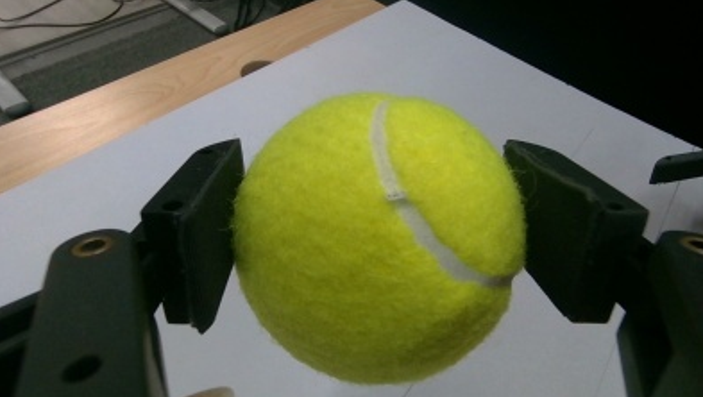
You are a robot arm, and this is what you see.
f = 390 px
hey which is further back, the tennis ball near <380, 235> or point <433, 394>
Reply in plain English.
Of the two, the tennis ball near <380, 235> and point <433, 394>, the farther is point <433, 394>.
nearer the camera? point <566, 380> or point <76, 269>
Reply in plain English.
Weighing point <566, 380> against point <76, 269> for camera distance, the nearer is point <76, 269>.
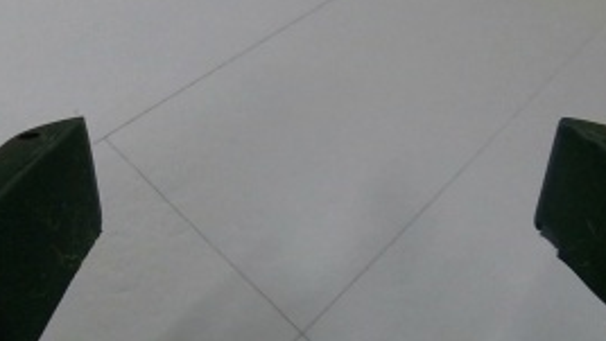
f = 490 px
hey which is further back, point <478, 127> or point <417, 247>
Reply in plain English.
Of the two, point <478, 127> and point <417, 247>, the farther is point <478, 127>.
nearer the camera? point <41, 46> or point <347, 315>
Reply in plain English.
Weighing point <41, 46> against point <347, 315> for camera distance, the nearer is point <347, 315>.
